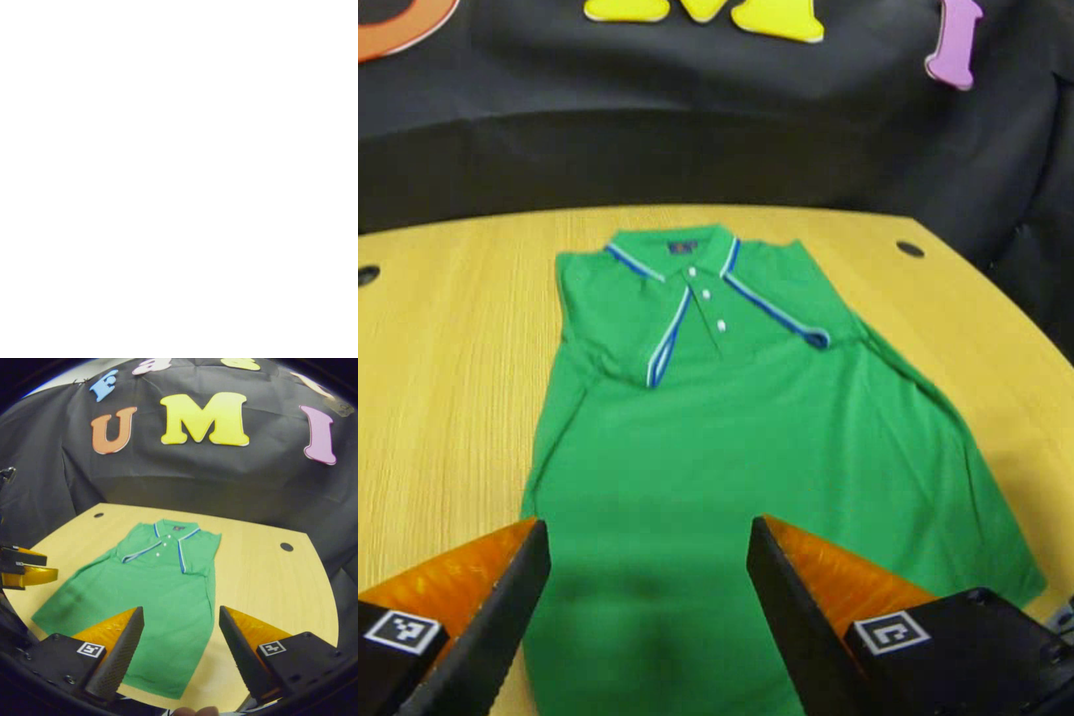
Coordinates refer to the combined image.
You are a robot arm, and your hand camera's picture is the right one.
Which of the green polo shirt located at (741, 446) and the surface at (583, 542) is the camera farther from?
The green polo shirt located at (741, 446).
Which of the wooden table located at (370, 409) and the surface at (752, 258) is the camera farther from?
The surface at (752, 258).
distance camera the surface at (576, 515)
22.8 centimeters.
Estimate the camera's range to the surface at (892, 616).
7.2 centimeters.
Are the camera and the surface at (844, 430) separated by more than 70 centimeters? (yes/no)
No.
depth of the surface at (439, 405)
26.9 centimeters.
